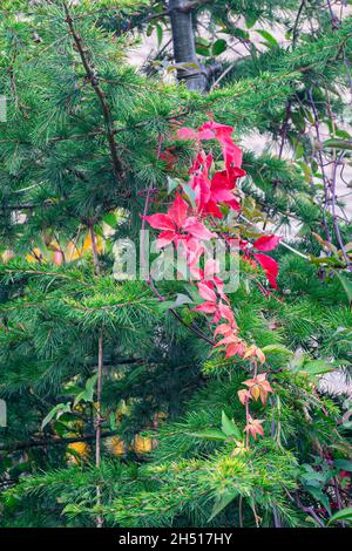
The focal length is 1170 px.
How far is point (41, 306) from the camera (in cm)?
163.8
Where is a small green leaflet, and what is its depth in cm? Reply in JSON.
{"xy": [210, 435], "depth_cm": 146.5}
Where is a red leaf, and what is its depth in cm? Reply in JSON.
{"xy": [268, 267], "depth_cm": 168.0}
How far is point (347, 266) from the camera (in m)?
1.795
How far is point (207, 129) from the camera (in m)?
1.667
